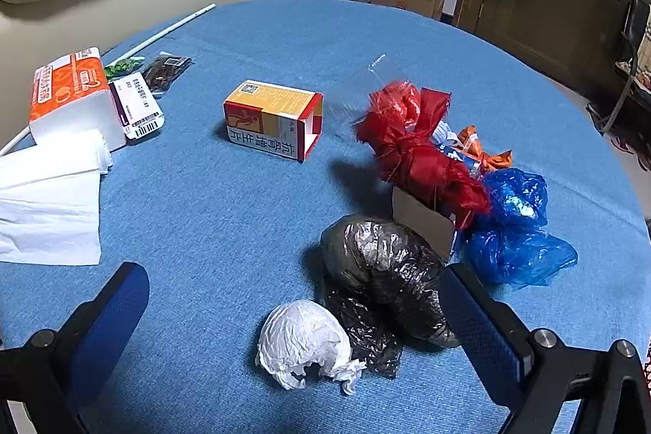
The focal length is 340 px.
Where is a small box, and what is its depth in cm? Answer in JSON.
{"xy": [275, 119], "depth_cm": 29.4}
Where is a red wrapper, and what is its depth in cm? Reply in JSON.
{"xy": [410, 161], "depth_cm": 22.8}
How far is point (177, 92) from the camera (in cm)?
39.9
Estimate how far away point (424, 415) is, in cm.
15.9
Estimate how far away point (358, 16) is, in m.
0.62
